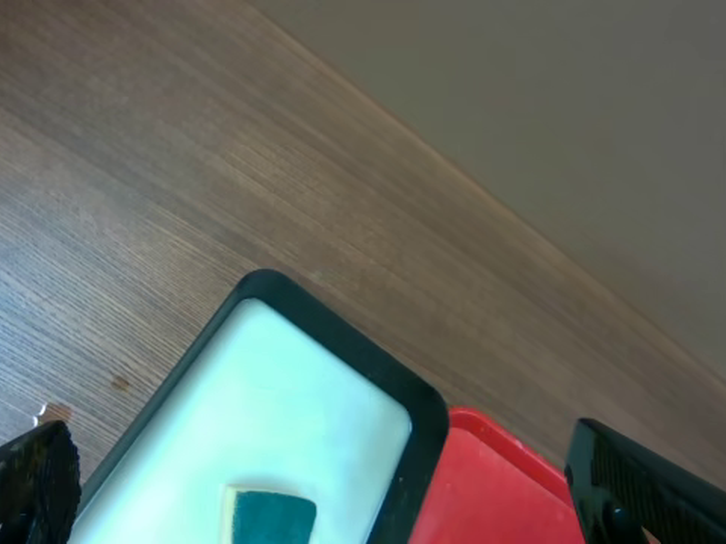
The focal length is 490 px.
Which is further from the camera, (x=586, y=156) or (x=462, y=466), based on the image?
(x=586, y=156)

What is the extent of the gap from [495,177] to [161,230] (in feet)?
1.178

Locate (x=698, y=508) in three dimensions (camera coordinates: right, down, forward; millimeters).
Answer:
(44, 31, 67)

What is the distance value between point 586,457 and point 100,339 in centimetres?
30.3

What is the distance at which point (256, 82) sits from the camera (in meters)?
0.464

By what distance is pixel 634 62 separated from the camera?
41.5 centimetres

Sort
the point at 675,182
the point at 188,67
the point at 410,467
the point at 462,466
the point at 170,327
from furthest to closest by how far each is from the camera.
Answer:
the point at 675,182 > the point at 188,67 > the point at 462,466 > the point at 410,467 > the point at 170,327

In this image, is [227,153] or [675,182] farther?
[675,182]

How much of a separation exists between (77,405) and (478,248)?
0.388 m

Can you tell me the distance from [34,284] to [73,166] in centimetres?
9.7

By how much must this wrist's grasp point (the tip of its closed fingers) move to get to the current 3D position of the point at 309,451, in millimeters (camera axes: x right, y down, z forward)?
(-30, 92, 248)

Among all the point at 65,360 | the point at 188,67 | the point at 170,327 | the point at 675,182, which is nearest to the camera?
the point at 65,360

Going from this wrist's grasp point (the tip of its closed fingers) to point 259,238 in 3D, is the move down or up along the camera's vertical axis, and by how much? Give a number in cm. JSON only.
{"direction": "up", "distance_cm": 6.2}

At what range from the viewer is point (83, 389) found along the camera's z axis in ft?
0.957

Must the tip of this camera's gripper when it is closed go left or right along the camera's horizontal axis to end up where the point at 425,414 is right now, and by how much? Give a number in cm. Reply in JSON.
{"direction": "right", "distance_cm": 5.8}

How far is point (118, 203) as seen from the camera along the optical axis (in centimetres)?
35.1

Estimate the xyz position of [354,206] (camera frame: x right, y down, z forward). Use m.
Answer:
(-0.009, -0.061, 0.460)

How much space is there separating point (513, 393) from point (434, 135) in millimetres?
278

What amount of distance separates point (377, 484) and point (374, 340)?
11.2 centimetres

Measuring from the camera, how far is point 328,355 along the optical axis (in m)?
0.379

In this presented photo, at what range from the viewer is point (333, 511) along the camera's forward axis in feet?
1.096

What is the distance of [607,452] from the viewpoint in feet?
0.283

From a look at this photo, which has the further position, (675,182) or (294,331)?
(675,182)

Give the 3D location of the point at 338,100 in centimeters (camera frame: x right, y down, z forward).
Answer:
(-2.7, -17.8, 50.7)

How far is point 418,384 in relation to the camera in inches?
15.96

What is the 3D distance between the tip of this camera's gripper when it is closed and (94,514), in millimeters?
248

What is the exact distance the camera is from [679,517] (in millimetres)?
70
